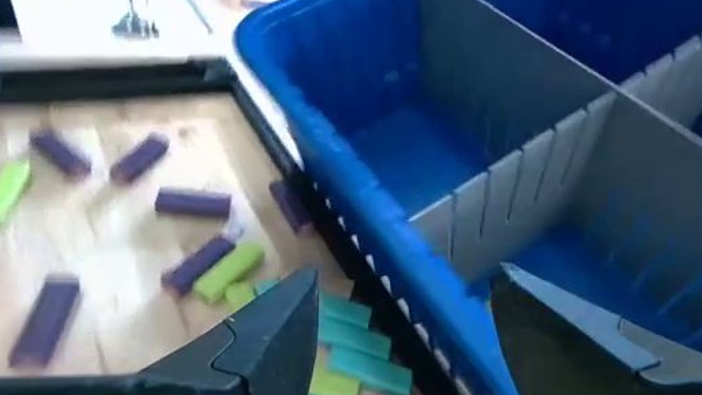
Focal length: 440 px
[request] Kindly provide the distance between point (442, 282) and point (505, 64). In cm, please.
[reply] 27.1 cm.
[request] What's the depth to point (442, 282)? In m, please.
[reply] 0.250 m.
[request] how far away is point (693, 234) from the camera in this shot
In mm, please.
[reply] 324 mm.
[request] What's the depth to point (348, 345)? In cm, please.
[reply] 38.8 cm.
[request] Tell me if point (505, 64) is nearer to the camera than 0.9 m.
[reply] Yes.
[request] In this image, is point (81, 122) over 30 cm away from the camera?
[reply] Yes.
